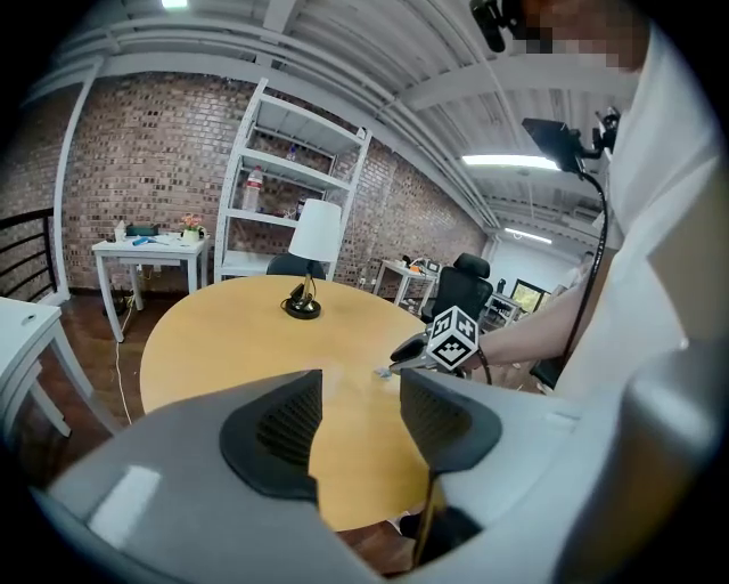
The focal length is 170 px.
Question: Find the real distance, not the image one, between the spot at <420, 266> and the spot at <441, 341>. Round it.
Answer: 9 ft

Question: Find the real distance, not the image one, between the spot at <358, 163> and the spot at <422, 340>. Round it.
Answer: 5 ft

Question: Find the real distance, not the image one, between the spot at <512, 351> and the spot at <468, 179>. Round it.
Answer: 11 ft

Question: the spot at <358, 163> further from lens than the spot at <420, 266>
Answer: no

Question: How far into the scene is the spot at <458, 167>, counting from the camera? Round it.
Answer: 7 ft

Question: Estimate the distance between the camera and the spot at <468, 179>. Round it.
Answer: 8 ft

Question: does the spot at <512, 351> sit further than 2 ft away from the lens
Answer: no

